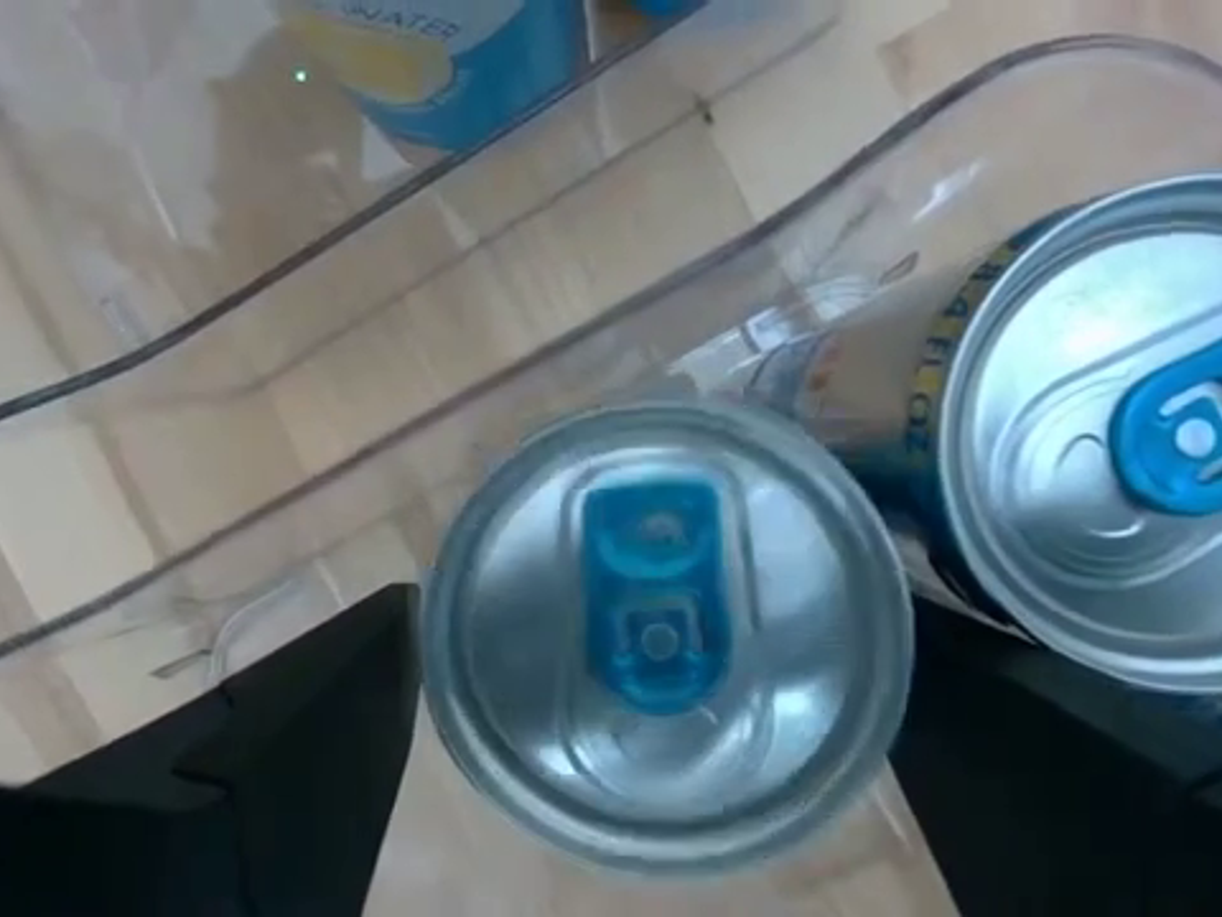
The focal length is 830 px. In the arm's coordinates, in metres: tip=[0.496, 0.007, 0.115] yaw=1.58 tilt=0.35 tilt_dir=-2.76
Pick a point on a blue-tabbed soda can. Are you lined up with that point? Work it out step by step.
Blue-tabbed soda can: at (635, 648)
Where the gripper would land: (645, 600)
Gap right in the image ≈ 0.000 m
Gap up in the image ≈ 0.000 m
Image right, in the arm's axes = (cos(yaw), sin(yaw)) = (cos(1.58), sin(1.58)) = (-0.009, 1.000)
Image up, in the arm's axes = (-sin(yaw), cos(yaw)) = (-1.000, -0.009)
Move = gap right × image right + gap up × image up = 0.000 × (-0.009, 1.000) + 0.000 × (-1.000, -0.009) = (0.000, 0.000) m
New position = tip + move = (0.496, 0.007) + (0.000, 0.000) = (0.496, 0.007) m
Distance to move = √(0.000² + 0.000²) = 0.000 m
Lined up (within 0.02 m)? 0.000 < 0.02, so yes
